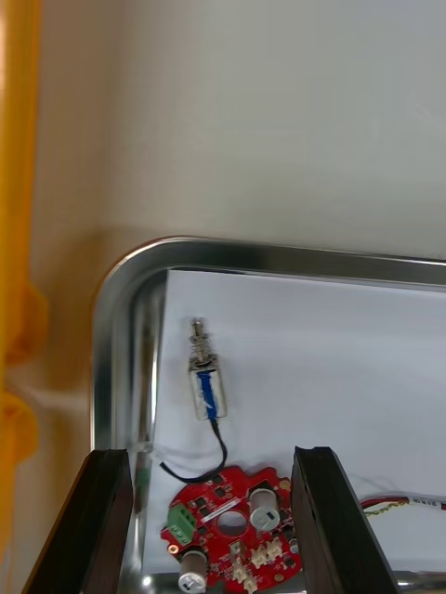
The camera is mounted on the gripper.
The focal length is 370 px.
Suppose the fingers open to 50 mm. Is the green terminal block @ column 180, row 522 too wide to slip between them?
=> no
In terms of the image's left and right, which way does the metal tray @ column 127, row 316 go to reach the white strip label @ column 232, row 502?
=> right
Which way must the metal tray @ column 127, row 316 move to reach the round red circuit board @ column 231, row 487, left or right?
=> right
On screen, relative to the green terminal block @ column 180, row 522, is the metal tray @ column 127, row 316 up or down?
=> up
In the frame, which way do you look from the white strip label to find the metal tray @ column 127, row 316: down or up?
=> up
